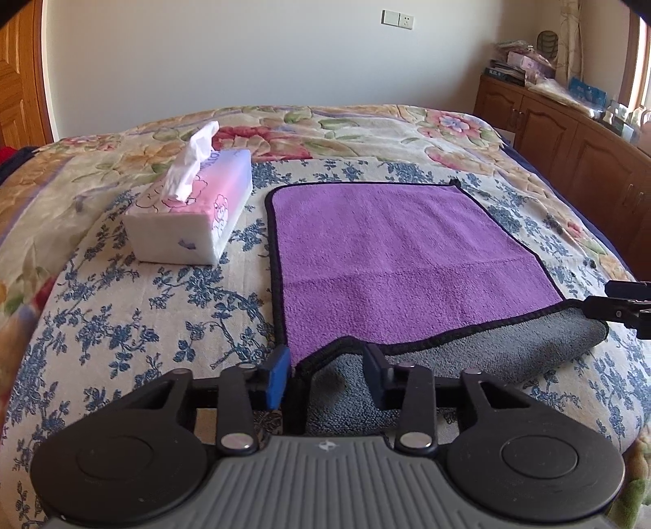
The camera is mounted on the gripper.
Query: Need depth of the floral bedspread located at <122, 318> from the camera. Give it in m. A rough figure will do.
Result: Somewhere near 0.20 meters.
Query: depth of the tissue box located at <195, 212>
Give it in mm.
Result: I'd estimate 223 millimeters.
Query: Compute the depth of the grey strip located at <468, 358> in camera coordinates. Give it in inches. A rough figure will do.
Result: It's about 7 inches away.
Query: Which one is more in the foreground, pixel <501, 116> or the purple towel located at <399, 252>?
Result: The purple towel located at <399, 252> is closest.
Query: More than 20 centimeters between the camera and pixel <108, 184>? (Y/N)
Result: Y
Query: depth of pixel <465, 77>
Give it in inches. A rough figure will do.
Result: Around 53 inches.
